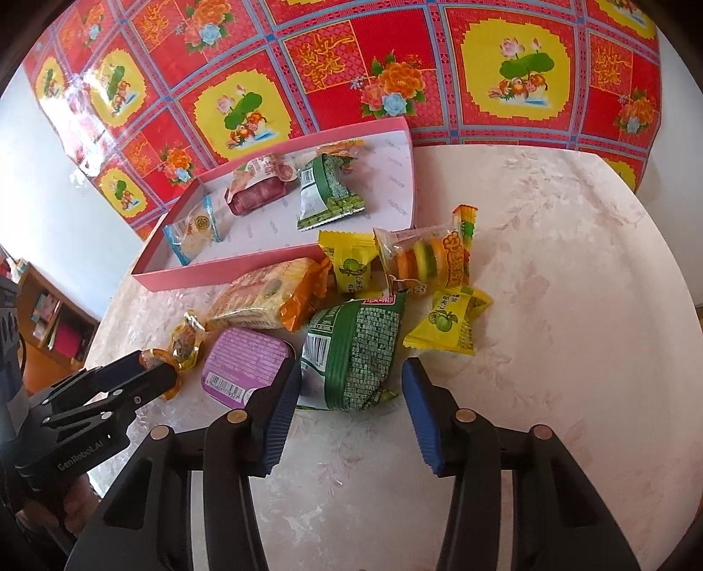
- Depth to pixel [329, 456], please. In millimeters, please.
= 113
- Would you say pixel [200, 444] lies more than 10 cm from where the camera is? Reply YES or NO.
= NO
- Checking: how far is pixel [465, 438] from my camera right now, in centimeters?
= 6.5
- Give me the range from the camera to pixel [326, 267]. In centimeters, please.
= 14.1
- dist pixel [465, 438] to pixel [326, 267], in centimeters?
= 10.5
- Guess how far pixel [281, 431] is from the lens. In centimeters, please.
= 8.4
